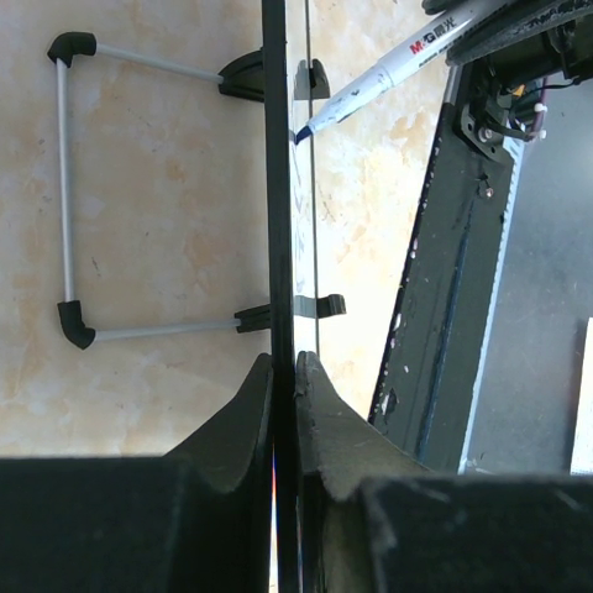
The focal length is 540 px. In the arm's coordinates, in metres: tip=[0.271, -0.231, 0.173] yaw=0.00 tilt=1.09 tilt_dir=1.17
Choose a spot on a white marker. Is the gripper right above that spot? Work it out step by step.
White marker: at (430, 42)
Going straight down, the gripper lands at: (105, 354)
Offset right in the image ≈ 0.039 m
Offset up in the image ≈ 0.098 m
Image right, in the arm's axes = (cos(yaw), sin(yaw)) = (cos(0.00), sin(0.00)) = (1.000, 0.000)
Image up, in the arm's axes = (-sin(yaw), cos(yaw)) = (0.000, 1.000)
Move = offset right · image right + offset up · image up = 0.039 · (1.000, 0.000) + 0.098 · (0.000, 1.000) = (0.039, 0.098) m
Goal = tip + move = (0.271, -0.231) + (0.039, 0.098) = (0.310, -0.133) m
Distance to move = √(0.039² + 0.098²) = 0.105 m
Lined up (within 0.02 m)? 0.105 ≥ 0.02, so no
